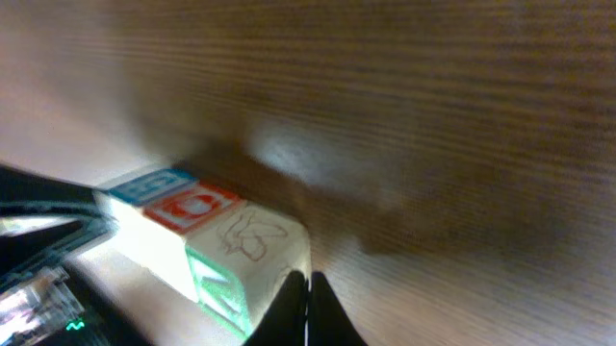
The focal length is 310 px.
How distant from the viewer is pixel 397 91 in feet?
0.23

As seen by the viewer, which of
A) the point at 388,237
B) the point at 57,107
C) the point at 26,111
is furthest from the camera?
the point at 26,111

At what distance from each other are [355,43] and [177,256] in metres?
0.09

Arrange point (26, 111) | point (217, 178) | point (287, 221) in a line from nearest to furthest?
point (287, 221) → point (217, 178) → point (26, 111)

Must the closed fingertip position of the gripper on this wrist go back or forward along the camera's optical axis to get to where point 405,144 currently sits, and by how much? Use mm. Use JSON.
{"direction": "back", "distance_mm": 20}

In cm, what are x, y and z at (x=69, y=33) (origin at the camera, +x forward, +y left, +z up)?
(16.8, 12.8, 7.6)

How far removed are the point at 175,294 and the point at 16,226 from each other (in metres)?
0.10

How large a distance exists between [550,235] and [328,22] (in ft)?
0.22

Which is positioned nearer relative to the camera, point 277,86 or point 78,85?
point 277,86

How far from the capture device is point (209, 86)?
0.11 meters

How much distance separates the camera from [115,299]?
354 millimetres

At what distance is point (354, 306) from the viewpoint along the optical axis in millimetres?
106

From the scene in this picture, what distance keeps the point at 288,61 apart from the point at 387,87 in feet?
0.10

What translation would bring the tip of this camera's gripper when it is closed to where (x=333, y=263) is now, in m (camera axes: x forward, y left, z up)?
(0.010, -0.010, 0.004)

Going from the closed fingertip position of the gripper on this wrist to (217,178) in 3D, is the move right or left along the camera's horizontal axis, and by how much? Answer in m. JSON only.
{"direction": "left", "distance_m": 0.036}

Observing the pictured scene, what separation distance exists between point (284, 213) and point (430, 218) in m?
0.05

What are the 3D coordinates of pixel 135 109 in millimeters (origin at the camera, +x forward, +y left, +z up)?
(153, 84, 31)

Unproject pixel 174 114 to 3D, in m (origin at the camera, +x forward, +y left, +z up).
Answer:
(0.132, 0.056, 0.024)

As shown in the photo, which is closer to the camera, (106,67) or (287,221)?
(287,221)

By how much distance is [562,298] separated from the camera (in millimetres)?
65

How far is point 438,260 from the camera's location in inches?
3.16

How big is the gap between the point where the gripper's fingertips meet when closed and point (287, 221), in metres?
0.02

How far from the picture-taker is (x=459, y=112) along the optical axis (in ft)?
0.21

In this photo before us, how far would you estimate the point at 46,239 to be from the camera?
14.4 cm

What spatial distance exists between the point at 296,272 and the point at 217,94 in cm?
6.7

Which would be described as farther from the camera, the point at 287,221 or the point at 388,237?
the point at 287,221

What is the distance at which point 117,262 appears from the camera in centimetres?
28.7
